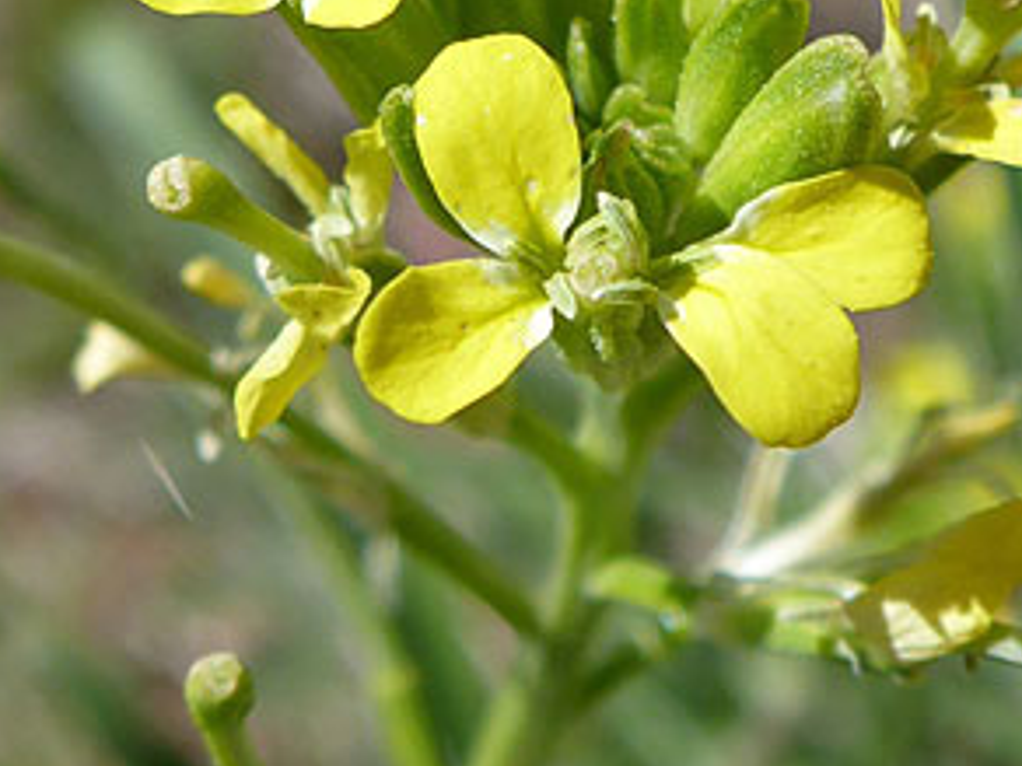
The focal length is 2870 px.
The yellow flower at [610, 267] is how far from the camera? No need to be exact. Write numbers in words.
Seven centimetres.
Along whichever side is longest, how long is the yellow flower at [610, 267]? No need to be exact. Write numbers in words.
One centimetre.
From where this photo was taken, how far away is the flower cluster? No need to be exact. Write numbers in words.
Seven centimetres.
